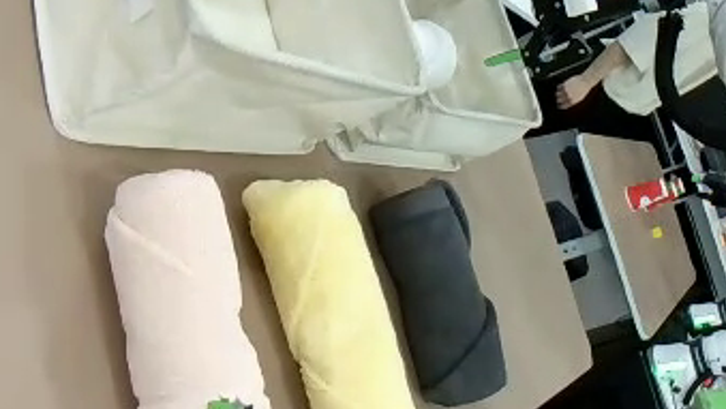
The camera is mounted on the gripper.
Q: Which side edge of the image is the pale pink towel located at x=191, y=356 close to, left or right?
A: left
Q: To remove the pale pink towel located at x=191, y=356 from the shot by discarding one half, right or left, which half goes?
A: left
